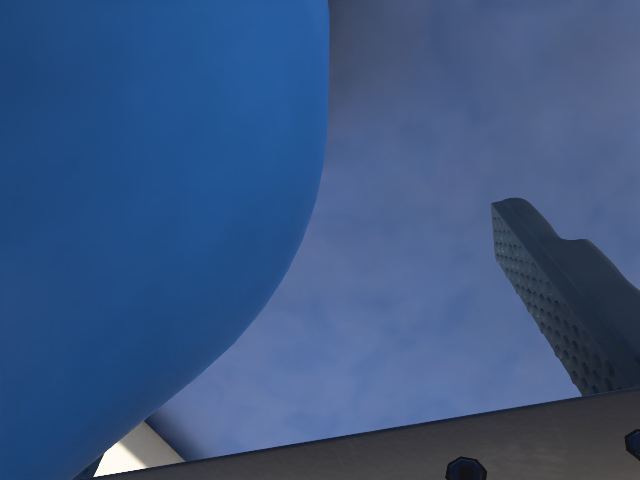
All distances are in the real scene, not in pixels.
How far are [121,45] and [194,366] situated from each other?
0.082 ft

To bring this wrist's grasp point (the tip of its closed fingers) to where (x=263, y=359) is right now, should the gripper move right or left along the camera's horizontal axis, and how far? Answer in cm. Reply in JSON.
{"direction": "left", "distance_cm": 2.7}

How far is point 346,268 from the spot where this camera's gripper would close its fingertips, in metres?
0.060

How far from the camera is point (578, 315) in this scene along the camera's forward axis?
0.310 ft

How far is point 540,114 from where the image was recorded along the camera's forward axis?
0.181m

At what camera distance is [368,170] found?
19.2 centimetres

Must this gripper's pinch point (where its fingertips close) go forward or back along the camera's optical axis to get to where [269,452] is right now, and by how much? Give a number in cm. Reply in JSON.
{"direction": "back", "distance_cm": 8.7}

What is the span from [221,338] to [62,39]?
26 millimetres

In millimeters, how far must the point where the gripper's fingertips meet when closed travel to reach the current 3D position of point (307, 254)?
56

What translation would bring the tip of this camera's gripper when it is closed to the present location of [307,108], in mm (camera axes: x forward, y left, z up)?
(-114, 0, 20)

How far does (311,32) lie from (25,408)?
3.5 centimetres

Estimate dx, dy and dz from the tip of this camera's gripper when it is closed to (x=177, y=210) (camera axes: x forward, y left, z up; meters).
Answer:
(-0.127, 0.007, 0.010)

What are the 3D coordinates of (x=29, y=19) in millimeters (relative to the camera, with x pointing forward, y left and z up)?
(20, 12, 9)

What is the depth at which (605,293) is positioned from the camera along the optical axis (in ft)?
0.317

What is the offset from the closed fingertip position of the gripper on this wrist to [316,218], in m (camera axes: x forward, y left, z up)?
(0.048, 0.000, 0.018)

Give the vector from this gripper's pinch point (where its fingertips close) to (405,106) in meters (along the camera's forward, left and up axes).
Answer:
(0.026, -0.033, 0.059)

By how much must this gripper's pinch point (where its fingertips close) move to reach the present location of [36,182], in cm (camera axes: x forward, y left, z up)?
(-13.5, 1.0, 1.1)

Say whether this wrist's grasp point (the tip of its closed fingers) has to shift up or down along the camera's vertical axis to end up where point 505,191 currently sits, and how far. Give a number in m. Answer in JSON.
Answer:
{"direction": "up", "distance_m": 0.028}

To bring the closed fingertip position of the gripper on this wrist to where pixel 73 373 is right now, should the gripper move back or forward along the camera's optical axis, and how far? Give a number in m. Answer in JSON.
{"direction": "back", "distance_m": 0.131}

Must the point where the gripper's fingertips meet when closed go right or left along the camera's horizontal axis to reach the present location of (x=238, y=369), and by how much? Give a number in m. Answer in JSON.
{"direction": "left", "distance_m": 0.039}
